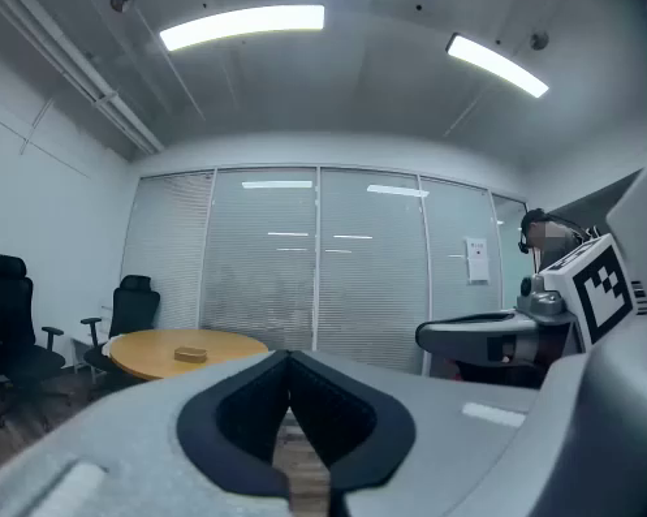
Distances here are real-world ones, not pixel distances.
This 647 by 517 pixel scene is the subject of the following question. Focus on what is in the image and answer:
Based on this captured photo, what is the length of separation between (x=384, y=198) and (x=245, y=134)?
5.663 feet

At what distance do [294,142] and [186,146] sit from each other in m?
1.346

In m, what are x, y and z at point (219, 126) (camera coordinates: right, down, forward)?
(-1.222, -1.637, 1.913)

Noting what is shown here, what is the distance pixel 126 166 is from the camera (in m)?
1.635

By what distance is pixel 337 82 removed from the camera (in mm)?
2115

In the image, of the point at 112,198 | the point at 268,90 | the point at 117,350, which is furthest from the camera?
the point at 268,90

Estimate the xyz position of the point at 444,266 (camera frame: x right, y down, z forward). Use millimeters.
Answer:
(1269, 82, 1953)

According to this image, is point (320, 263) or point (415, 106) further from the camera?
point (415, 106)

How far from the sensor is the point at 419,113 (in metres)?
2.230

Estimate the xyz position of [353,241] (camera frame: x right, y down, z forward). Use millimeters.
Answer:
(285, -160, 1874)

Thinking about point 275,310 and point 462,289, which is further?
point 462,289

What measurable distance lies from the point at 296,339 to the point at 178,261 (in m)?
1.398

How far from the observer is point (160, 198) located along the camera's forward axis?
1711 millimetres

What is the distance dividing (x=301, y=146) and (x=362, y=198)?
884 millimetres

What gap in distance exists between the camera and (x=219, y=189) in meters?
1.808

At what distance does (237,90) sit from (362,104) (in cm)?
165.2

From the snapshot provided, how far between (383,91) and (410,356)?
323.5 cm

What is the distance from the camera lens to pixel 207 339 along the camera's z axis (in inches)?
48.65

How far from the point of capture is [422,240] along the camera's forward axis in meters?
1.964

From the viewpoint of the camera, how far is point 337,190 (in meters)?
1.938

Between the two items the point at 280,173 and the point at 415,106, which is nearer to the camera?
the point at 280,173

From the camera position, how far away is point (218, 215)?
1765mm

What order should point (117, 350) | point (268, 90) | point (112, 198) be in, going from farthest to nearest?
1. point (268, 90)
2. point (112, 198)
3. point (117, 350)
